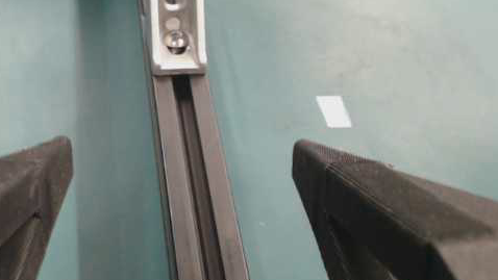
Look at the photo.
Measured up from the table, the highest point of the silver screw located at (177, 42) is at 4.2 cm.
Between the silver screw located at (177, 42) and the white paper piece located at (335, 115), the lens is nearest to the silver screw.
